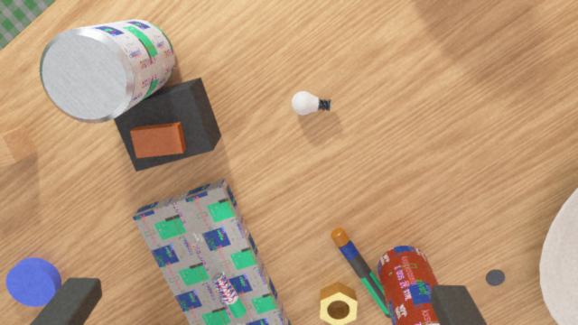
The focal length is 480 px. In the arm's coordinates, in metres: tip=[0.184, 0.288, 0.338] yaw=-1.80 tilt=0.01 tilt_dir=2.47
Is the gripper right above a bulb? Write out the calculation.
Bulb: at (309, 103)
Where the gripper would land: (289, 97)
Offset right in the picture ≈ 0.019 m
Offset up in the picture ≈ -0.002 m
Picture right, in the arm's axes = (cos(yaw), sin(yaw)) = (cos(-1.80), sin(-1.80)) = (-0.227, -0.974)
Picture up, in the arm's axes = (-sin(yaw), cos(yaw)) = (0.974, -0.227)
Move = offset right * picture right + offset up * picture up = 0.019 * (-0.227, -0.974) + (-0.002) * (0.974, -0.227) = (-0.006, -0.018) m
New position = tip + move = (0.184, 0.288) + (-0.006, -0.018) = (0.178, 0.270) m
Length of the move = sqrt((-0.006)^2 + (-0.018)^2) = 0.019 m
Lined up (within 0.02 m)? 0.019 < 0.02, so yes
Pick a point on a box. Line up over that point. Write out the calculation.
Box: at (170, 110)
Where the gripper would land: (289, 97)
Offset right in the picture ≈ -0.101 m
Offset up in the picture ≈ -0.004 m
Picture right, in the arm's axes = (cos(yaw), sin(yaw)) = (cos(-1.80), sin(-1.80)) = (-0.227, -0.974)
Picture up, in the arm's axes = (-sin(yaw), cos(yaw)) = (0.974, -0.227)
Move = offset right * picture right + offset up * picture up = -0.101 * (-0.227, -0.974) + (-0.004) * (0.974, -0.227) = (0.019, 0.099) m
New position = tip + move = (0.184, 0.288) + (0.019, 0.099) = (0.203, 0.387) m
Length of the move = sqrt(0.019^2 + 0.099^2) = 0.101 m
Lined up already (within 0.02 m)? 0.101 >= 0.02, so no
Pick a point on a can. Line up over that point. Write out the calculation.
Can: at (105, 69)
Where the gripper would land: (289, 97)
Offset right in the picture ≈ -0.123 m
Offset up in the picture ≈ 0.042 m
Picture right, in the arm's axes = (cos(yaw), sin(yaw)) = (cos(-1.80), sin(-1.80)) = (-0.227, -0.974)
Picture up, in the arm's axes = (-sin(yaw), cos(yaw)) = (0.974, -0.227)
Move = offset right * picture right + offset up * picture up = -0.123 * (-0.227, -0.974) + 0.042 * (0.974, -0.227) = (0.069, 0.110) m
New position = tip + move = (0.184, 0.288) + (0.069, 0.110) = (0.253, 0.398) m
Length of the move = sqrt(0.069^2 + 0.110^2) = 0.130 m
Lined up already (within 0.02 m)? 0.130 >= 0.02, so no
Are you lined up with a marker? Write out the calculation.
Marker: at (360, 268)
Where the gripper would land: (289, 97)
Offset right in the picture ≈ 0.077 m
Offset up in the picture ≈ -0.176 m
Picture right, in the arm's axes = (cos(yaw), sin(yaw)) = (cos(-1.80), sin(-1.80)) = (-0.227, -0.974)
Picture up, in the arm's axes = (-sin(yaw), cos(yaw)) = (0.974, -0.227)
Move = offset right * picture right + offset up * picture up = 0.077 * (-0.227, -0.974) + (-0.176) * (0.974, -0.227) = (-0.189, -0.035) m
New position = tip + move = (0.184, 0.288) + (-0.189, -0.035) = (-0.005, 0.253) m
Length of the move = sqrt((-0.189)^2 + (-0.035)^2) = 0.192 m
Lined up (within 0.02 m)? 0.192 >= 0.02, so no
